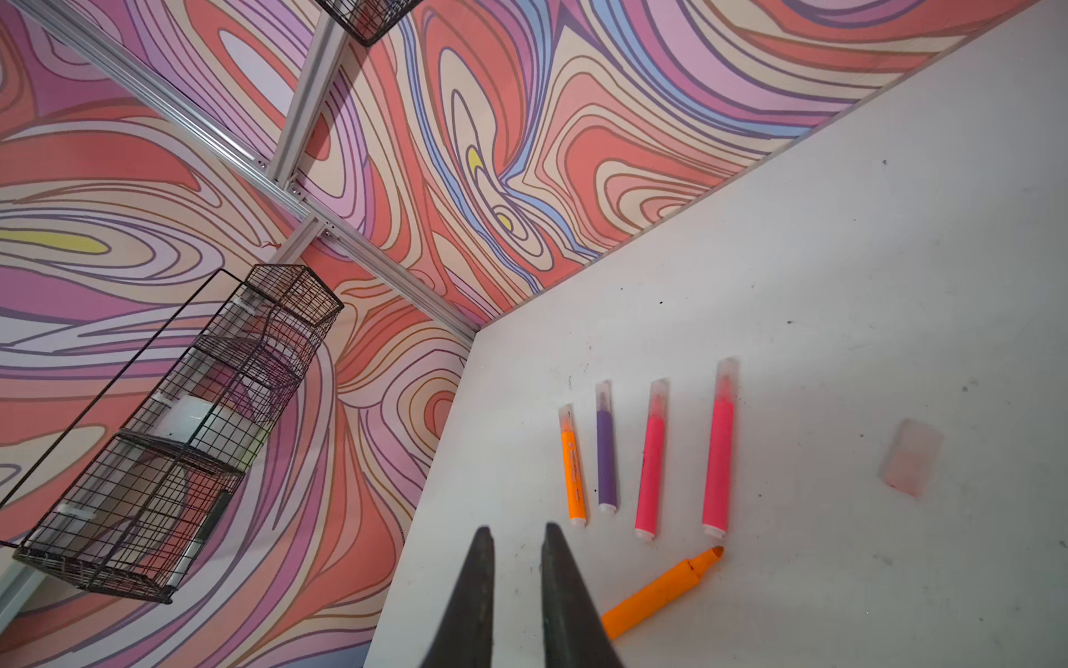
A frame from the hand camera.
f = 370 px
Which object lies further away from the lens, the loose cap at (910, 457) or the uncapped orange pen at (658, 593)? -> the uncapped orange pen
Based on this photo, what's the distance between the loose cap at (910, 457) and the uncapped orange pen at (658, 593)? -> about 17.2 centimetres
